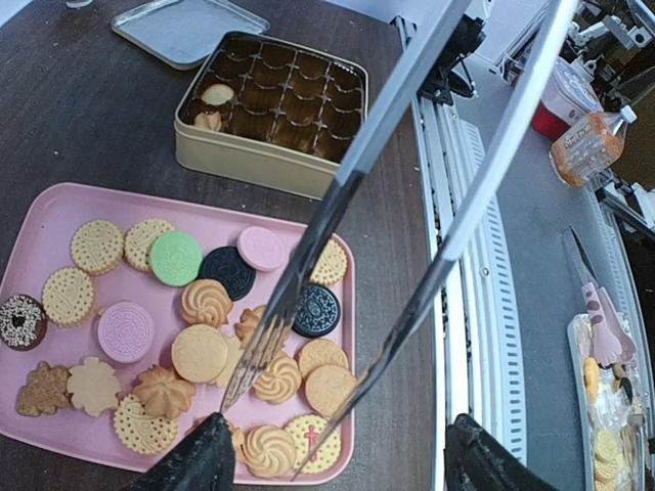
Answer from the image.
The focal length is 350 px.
Operator: from the fingertips, is the pink tray located at (64, 207) under 60 cm away
Robot: Yes
Operator: from the fingertips, is the black cookie located at (223, 266) under 12 cm away
Robot: No
Operator: from the fingertips, is the tan ridged cookie located at (96, 244) under 10 cm away
Robot: No
